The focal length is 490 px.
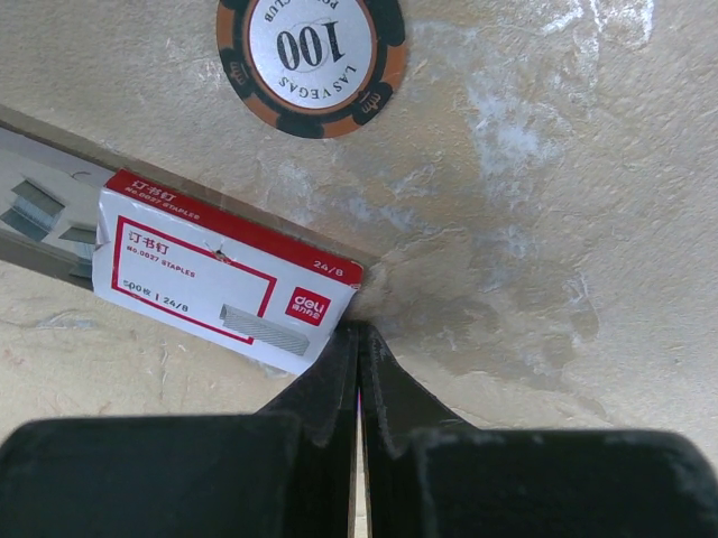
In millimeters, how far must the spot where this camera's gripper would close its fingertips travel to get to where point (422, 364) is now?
22

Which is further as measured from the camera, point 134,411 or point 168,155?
point 134,411

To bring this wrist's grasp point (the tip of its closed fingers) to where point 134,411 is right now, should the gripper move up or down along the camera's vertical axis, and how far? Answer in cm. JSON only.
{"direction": "down", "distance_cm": 2.8}

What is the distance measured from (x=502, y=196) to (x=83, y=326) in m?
0.141

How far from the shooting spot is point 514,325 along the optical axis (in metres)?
0.141

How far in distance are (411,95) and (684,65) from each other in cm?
5.6

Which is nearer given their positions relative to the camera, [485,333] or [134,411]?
[485,333]

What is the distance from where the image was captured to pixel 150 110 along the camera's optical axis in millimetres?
117

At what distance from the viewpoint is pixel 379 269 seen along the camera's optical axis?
13.6 centimetres

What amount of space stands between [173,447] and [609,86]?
0.353 feet

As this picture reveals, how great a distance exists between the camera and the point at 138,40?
108mm

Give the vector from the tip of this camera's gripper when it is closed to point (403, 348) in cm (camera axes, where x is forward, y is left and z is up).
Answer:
(0.4, -1.4, 0.3)

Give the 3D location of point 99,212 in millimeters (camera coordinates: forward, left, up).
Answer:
(123, 65, 14)

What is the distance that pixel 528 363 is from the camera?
14.9 centimetres

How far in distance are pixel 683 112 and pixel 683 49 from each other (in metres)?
0.013

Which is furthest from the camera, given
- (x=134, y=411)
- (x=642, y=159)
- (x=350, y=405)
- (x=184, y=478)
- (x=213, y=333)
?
(x=134, y=411)

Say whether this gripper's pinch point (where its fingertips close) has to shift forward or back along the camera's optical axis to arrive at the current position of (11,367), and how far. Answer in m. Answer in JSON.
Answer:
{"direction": "forward", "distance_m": 0.035}

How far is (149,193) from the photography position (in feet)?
0.404

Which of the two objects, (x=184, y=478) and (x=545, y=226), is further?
(x=545, y=226)

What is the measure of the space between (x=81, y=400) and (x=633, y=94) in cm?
20.9

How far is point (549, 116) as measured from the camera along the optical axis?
0.107 metres

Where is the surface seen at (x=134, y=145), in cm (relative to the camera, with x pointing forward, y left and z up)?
(12.3, 5.7, 3.1)

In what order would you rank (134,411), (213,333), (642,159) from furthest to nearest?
(134,411)
(213,333)
(642,159)

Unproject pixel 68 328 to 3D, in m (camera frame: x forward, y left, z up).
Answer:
(0.166, 0.099, -0.021)

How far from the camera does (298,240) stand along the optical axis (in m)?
0.133

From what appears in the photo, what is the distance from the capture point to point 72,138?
0.407ft

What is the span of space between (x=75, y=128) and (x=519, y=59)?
0.107m
